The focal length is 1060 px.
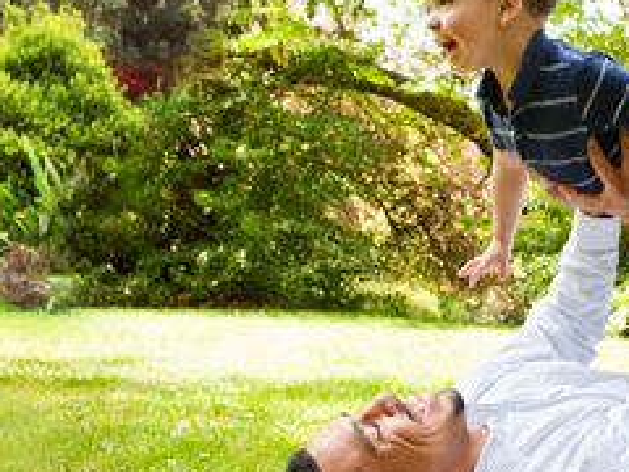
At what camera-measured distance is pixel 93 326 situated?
19.8 ft

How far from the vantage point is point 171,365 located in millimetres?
4934

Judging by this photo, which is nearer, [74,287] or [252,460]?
[252,460]

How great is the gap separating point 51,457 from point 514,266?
626 cm

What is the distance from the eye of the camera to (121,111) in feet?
16.9

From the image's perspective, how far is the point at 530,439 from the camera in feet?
6.48

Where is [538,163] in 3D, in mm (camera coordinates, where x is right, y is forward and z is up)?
(508, 2368, 163)

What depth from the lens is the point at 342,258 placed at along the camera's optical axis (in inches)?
336

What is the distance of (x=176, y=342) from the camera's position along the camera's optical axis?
5795mm

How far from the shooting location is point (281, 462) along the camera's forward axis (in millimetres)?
2964

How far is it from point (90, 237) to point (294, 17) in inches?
124

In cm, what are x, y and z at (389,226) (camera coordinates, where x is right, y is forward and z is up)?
(65, 909, 8)

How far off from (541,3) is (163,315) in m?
5.25

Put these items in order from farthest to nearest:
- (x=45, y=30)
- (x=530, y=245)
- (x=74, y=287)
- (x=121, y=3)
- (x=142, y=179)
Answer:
(x=530, y=245), (x=142, y=179), (x=74, y=287), (x=121, y=3), (x=45, y=30)

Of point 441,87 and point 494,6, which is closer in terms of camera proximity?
point 494,6

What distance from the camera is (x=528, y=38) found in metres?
2.25

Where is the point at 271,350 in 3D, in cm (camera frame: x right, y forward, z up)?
(-22, 561, -60)

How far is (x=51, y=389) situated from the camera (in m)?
4.07

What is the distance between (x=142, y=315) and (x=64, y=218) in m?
2.13

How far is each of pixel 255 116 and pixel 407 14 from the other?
5.25ft

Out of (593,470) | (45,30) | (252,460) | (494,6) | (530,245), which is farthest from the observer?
(530,245)

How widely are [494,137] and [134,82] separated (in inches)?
150

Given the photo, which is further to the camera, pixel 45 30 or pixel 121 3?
pixel 121 3
